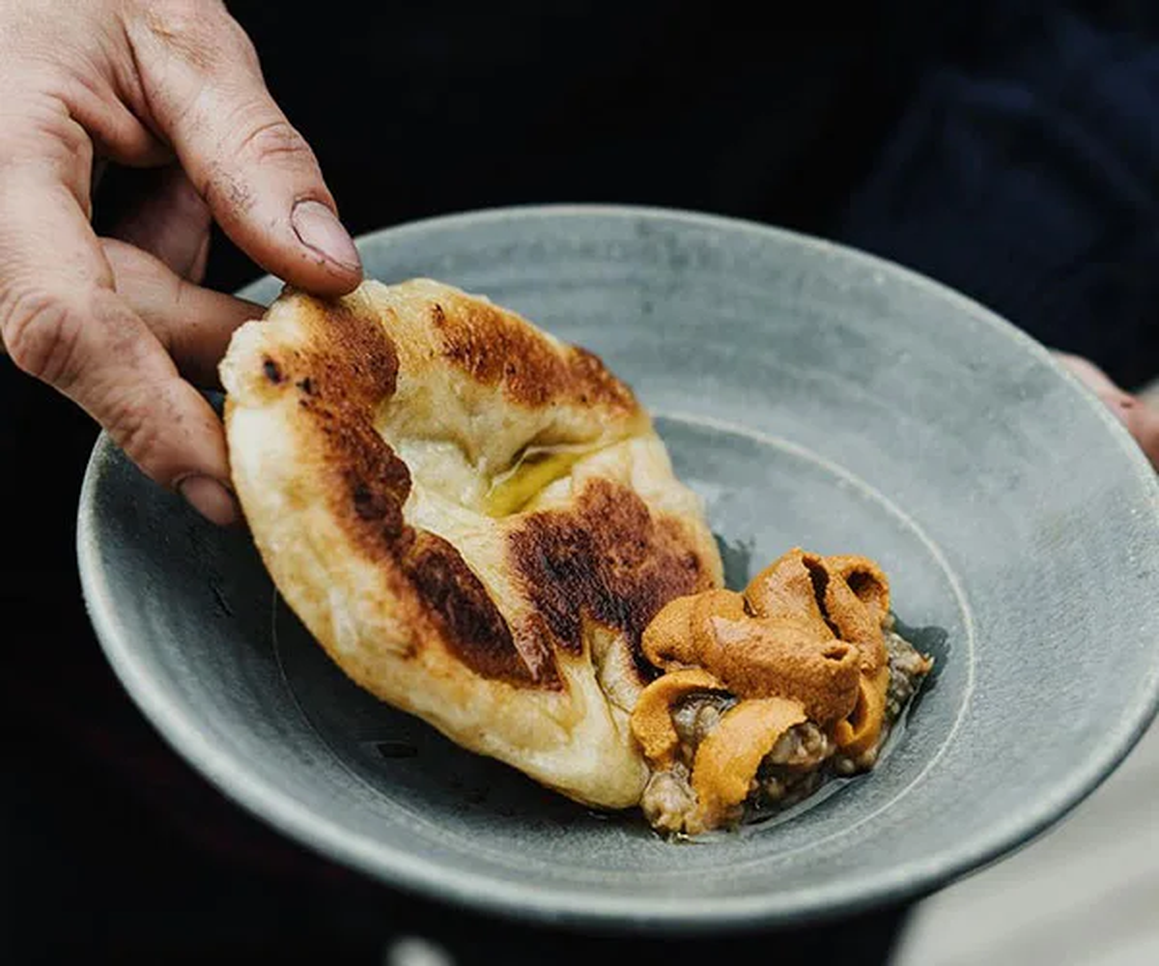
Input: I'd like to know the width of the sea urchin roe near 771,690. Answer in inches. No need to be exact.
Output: 2 inches
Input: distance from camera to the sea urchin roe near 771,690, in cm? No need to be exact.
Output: 41 centimeters
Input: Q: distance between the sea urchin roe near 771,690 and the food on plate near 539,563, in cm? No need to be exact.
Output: 6 centimeters
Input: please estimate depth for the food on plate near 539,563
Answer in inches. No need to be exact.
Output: 17 inches
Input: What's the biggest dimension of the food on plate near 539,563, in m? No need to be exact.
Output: 0.16 meters
